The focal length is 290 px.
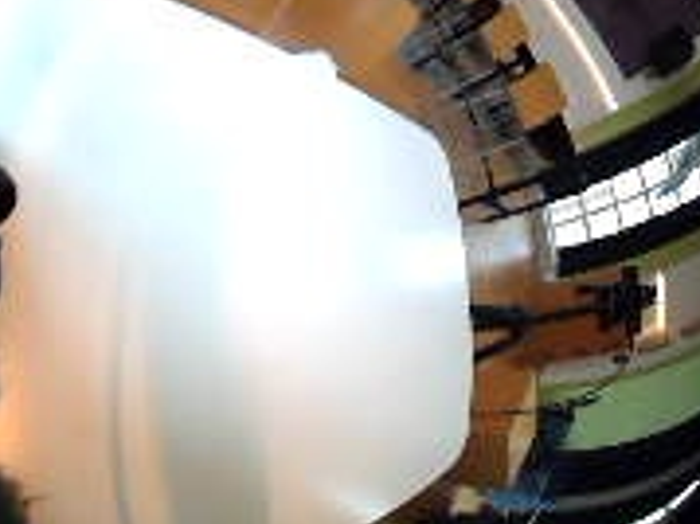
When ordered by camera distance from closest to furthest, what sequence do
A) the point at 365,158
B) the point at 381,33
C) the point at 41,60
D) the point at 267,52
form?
the point at 41,60
the point at 267,52
the point at 365,158
the point at 381,33

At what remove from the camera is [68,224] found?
0.156 metres

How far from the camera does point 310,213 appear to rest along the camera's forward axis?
1.127 feet

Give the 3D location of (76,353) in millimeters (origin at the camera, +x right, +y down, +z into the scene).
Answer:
(-197, 84, 160)

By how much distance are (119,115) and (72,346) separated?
0.204 m

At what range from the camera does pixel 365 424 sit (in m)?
0.399

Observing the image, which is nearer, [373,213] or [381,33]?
[373,213]

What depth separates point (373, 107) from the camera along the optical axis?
0.466m

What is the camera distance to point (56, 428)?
141 mm

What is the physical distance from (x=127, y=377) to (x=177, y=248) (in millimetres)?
120

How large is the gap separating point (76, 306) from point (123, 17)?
0.299 metres

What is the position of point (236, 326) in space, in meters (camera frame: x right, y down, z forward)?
(-0.103, 0.064, 0.267)

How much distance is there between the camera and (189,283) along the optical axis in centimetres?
23.4

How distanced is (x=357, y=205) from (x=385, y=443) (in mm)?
357

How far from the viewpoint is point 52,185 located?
0.472ft

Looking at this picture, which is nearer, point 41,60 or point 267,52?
point 41,60

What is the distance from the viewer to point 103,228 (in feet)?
0.585

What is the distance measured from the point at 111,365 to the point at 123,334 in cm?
2.8

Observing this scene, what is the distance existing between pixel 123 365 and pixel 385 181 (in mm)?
414

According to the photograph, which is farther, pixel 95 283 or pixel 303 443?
pixel 303 443

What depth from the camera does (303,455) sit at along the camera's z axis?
327 mm

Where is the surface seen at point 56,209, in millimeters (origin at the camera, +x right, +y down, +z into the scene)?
(-219, -31, 148)

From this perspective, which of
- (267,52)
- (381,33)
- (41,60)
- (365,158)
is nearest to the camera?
(41,60)
